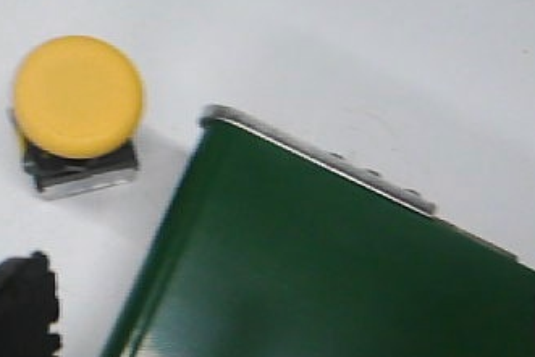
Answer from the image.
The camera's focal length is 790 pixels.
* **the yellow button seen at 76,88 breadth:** 37 mm
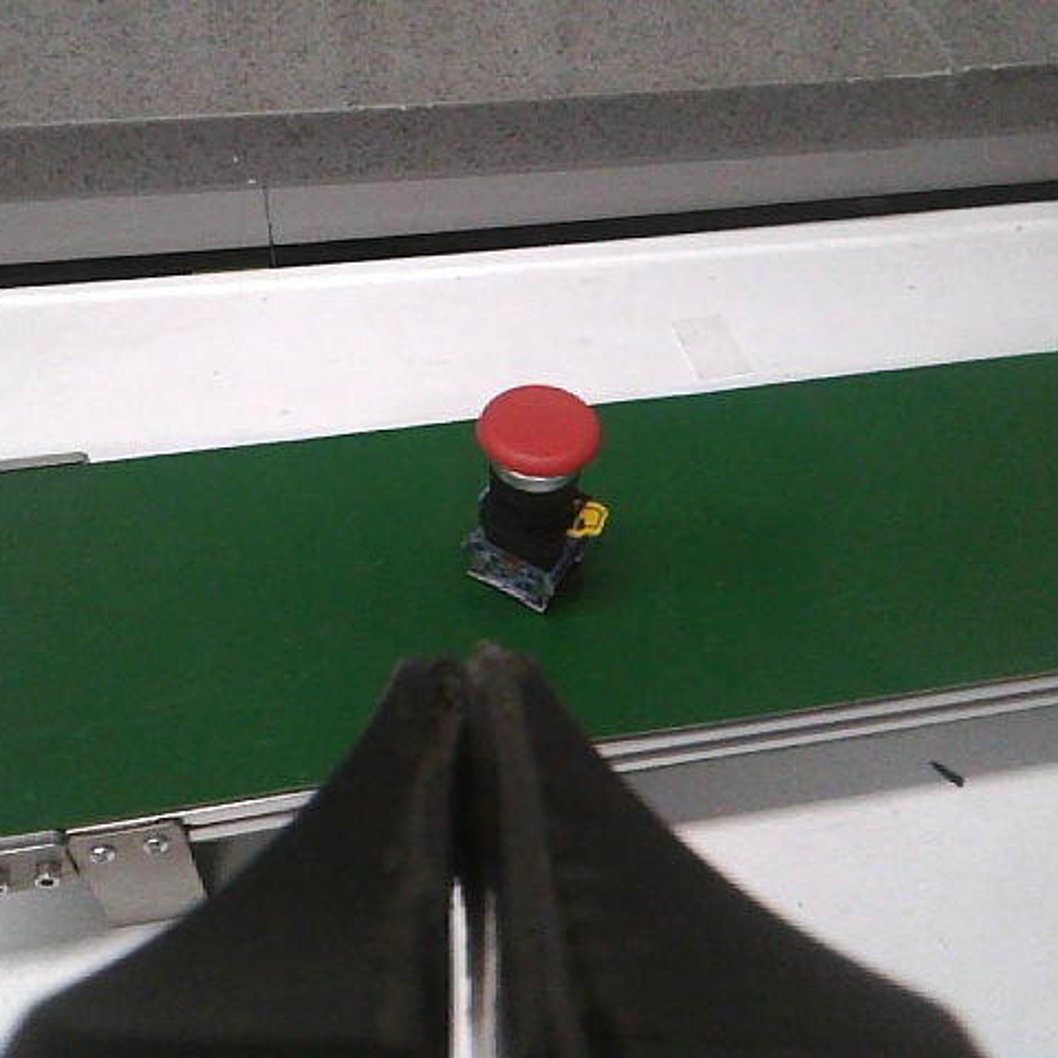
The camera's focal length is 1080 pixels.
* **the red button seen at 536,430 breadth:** 38 mm
